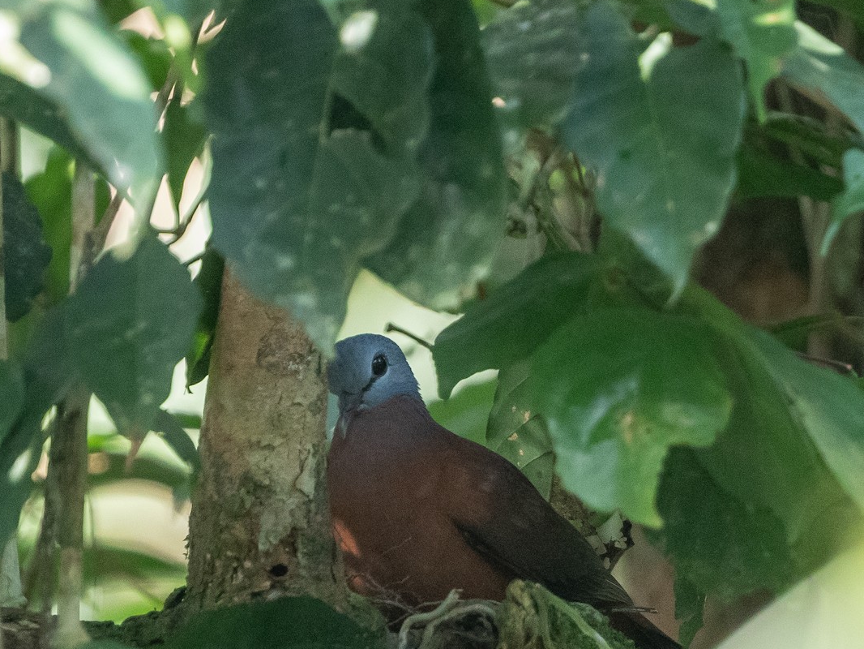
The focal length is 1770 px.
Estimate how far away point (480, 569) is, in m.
1.420
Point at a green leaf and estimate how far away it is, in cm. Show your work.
Pixel: (658, 137)
Opposite edges: (611, 3), (687, 281)
Apparent size = sqrt((687 - 611)^2 + (281 - 3)^2) = 288 px
True size: about 11.9 cm
Distance from the camera = focal length * true size / apparent size = 1770 * 11.9 / 288 = 73.1 cm
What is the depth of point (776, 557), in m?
0.887
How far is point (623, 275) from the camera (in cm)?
84.9
